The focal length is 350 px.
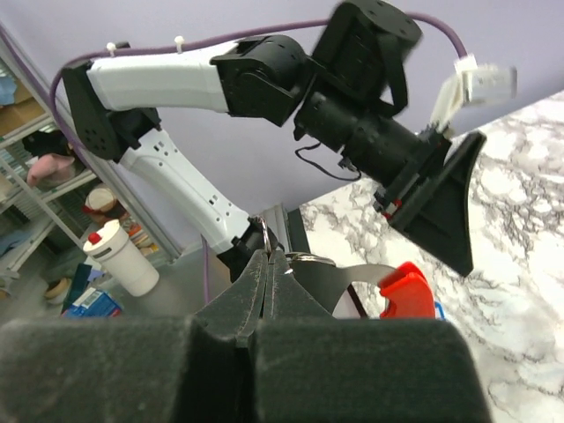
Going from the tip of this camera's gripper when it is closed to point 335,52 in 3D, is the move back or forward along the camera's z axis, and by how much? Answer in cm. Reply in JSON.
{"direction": "forward", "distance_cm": 12.8}

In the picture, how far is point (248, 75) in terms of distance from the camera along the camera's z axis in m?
0.301

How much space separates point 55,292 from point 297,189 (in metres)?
2.469

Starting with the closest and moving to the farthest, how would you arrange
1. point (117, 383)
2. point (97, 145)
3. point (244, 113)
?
point (117, 383) → point (244, 113) → point (97, 145)

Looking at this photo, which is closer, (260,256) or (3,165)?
(260,256)

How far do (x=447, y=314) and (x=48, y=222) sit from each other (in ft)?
8.977

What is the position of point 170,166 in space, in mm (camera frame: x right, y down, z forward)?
(-154, -64, 466)

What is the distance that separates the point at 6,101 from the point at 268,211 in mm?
1991

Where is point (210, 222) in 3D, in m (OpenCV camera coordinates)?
(-0.105, 0.013, 0.491)

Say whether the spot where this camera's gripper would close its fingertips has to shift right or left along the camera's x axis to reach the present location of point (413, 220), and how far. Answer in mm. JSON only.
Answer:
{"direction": "right", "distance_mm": 117}

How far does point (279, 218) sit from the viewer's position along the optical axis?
31.80 inches

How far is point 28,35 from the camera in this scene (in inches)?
24.08

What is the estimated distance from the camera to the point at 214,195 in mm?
496

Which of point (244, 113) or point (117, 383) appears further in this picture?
point (244, 113)

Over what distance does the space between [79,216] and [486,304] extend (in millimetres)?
2696

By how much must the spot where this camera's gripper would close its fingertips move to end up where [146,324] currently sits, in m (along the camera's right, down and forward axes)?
(-0.008, -0.008, -0.114)

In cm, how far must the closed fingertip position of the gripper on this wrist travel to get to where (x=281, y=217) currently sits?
65.9

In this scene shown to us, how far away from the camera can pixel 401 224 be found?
29.0cm

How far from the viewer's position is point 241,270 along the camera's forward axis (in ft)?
1.699

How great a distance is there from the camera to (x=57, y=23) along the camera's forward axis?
1.983 feet

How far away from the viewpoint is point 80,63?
0.382m

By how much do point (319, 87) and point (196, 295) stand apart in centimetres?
53.2

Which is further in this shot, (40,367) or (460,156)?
(460,156)

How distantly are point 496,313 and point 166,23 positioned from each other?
694 mm

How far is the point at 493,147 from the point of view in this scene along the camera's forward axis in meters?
0.674

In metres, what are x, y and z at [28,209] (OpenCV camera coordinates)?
(-1.931, -0.031, 2.582)

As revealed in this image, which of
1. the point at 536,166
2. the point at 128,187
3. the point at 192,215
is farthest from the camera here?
the point at 128,187
